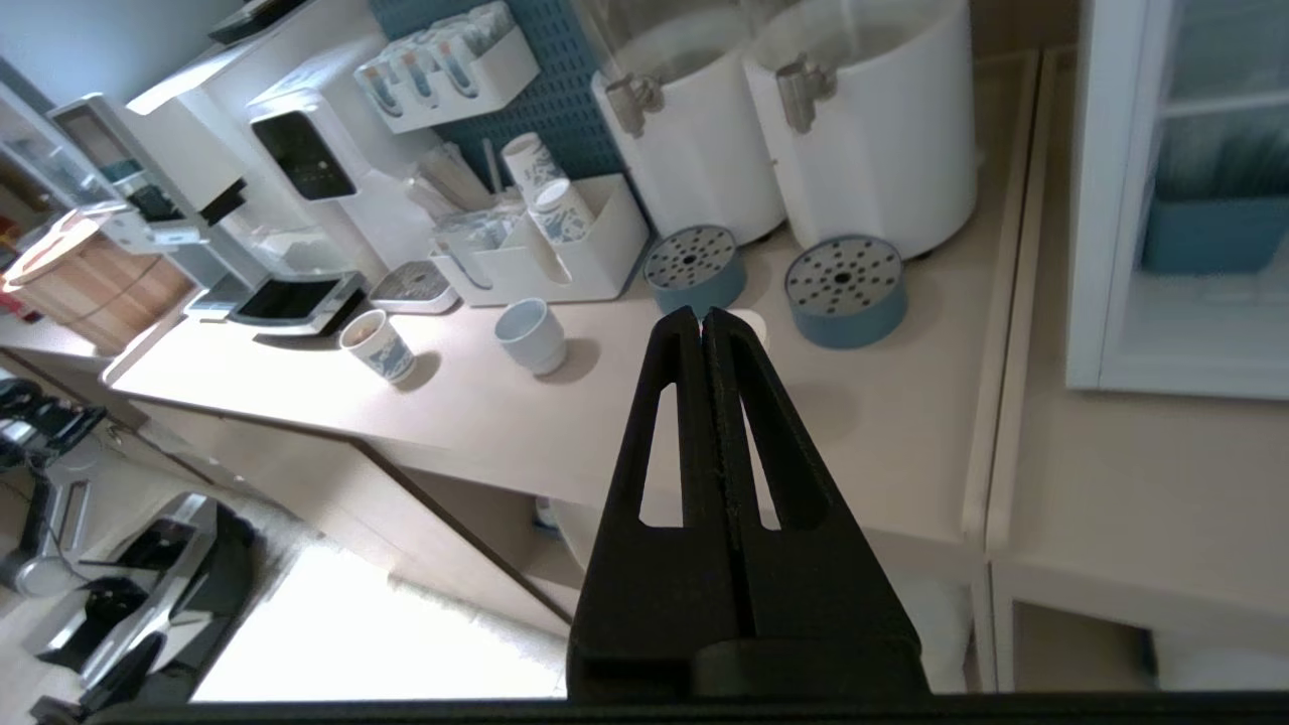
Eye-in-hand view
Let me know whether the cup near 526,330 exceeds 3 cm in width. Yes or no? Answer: Yes.
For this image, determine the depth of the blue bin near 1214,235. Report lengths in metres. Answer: 0.493
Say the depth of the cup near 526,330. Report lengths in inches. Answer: 33.0
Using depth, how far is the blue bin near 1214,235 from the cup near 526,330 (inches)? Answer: 26.8
